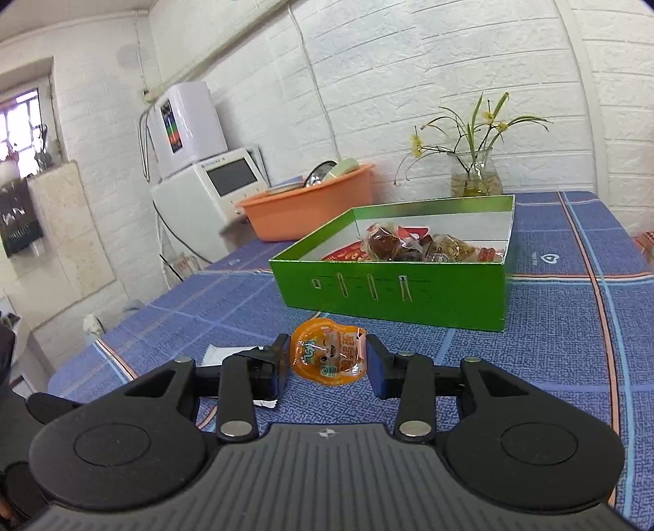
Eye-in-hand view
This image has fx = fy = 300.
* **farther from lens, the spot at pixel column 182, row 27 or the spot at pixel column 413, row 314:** spot at pixel column 182, row 27
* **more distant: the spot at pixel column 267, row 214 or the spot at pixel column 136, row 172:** spot at pixel column 136, row 172
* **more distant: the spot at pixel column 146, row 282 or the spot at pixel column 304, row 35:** spot at pixel column 146, row 282
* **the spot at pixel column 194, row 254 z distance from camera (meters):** 1.04
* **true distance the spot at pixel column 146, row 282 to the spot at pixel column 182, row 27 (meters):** 1.09
